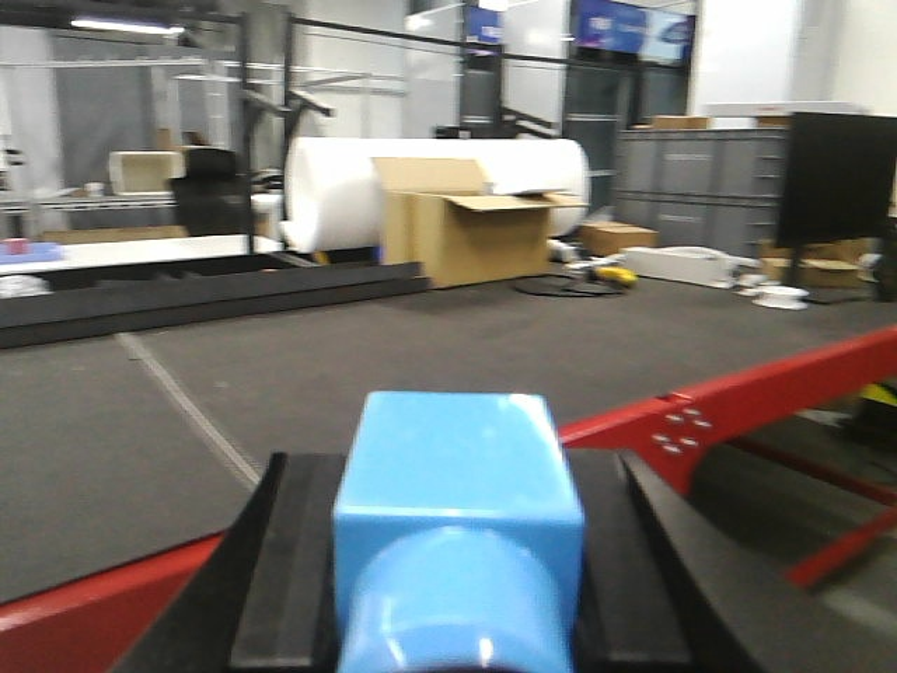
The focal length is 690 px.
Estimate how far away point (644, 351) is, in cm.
130.6
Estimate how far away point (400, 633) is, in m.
0.071
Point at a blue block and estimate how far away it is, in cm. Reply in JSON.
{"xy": [456, 449], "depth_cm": 9.6}
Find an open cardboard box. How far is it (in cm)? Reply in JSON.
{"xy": [463, 232], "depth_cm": 179.4}
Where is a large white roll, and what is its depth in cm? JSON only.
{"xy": [334, 189], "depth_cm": 197.1}
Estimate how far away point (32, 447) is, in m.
0.922
